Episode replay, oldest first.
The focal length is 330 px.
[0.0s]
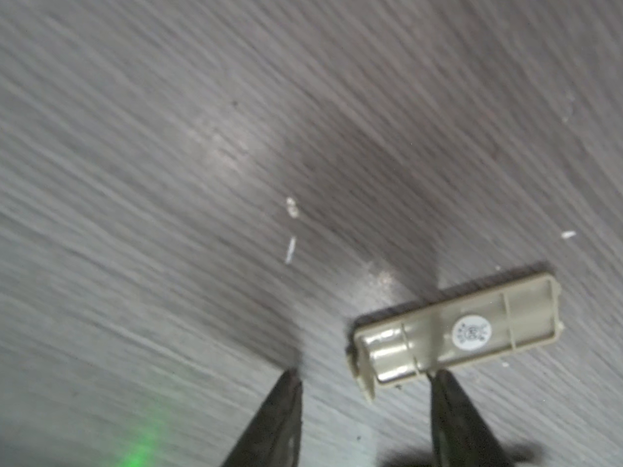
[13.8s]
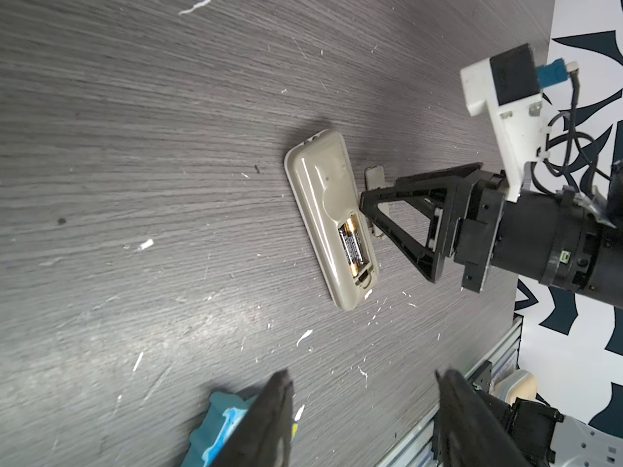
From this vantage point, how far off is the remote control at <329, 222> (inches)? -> 9.2 inches
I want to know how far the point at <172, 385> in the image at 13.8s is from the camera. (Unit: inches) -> 8.2 inches
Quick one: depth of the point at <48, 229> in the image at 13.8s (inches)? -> 6.2 inches
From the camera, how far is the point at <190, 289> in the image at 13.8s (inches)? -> 8.0 inches
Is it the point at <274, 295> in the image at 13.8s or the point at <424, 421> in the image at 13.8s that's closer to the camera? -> the point at <274, 295> in the image at 13.8s
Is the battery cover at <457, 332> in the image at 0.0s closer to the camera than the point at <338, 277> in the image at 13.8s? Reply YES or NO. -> YES
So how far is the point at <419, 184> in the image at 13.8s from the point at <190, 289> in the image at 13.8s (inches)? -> 6.0 inches
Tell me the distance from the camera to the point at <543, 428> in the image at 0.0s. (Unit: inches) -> 4.5 inches
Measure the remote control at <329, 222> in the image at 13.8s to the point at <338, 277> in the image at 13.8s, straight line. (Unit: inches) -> 1.7 inches
